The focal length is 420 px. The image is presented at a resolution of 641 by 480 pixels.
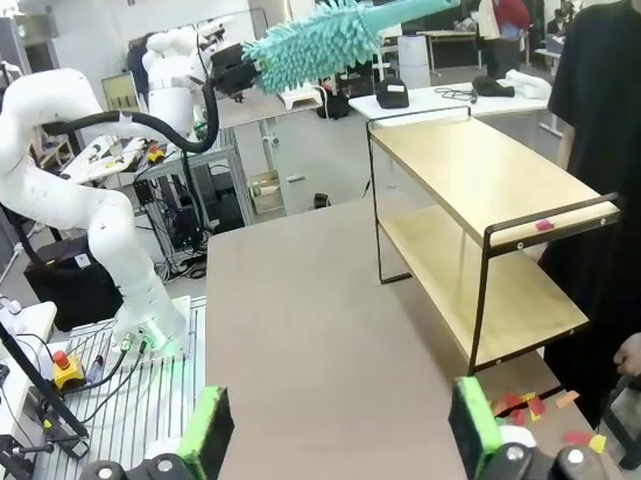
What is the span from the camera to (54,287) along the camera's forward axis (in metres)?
2.10

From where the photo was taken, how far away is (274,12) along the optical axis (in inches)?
187.11

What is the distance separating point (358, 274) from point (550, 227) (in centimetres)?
57.7

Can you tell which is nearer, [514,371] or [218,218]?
[514,371]

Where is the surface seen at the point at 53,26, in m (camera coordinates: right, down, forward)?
(-3.148, -2.628, 3.918)

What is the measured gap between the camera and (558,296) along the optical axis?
53.2cm

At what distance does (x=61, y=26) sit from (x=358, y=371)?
5.32 meters

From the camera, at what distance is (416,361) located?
2.290 feet

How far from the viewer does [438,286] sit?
62.9 cm

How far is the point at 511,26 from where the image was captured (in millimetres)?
3492

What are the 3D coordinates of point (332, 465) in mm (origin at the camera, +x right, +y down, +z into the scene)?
(20, 332, 568)

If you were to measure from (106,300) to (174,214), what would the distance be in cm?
74.3

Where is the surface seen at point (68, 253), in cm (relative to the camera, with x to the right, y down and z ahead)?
(-141.9, 5.9, 211.0)

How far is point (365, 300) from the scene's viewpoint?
0.86 m

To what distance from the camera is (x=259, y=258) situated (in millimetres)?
1082

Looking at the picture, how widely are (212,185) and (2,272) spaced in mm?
2317

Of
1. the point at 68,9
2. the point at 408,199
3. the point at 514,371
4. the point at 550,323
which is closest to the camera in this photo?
the point at 550,323

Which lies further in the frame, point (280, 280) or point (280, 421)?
point (280, 280)

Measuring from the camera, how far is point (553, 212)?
1.275 ft

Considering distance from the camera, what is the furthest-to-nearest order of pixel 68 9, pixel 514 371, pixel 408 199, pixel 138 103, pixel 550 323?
pixel 68 9 > pixel 138 103 > pixel 408 199 > pixel 514 371 > pixel 550 323

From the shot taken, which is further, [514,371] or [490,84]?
[490,84]

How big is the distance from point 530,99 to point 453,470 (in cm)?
192.3

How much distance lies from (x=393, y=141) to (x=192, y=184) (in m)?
2.04
